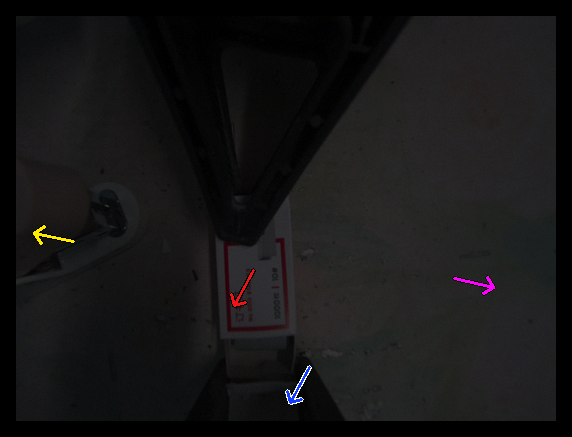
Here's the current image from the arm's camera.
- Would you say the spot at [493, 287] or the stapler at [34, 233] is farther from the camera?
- Looks like the spot at [493, 287].
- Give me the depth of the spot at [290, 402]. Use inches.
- Roughly 3.6 inches from the viewpoint.
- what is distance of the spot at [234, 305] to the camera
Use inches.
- I'd say 3.3 inches.
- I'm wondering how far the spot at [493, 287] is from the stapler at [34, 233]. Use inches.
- ~6.5 inches
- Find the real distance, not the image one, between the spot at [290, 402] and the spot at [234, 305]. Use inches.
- Approximately 1.9 inches.
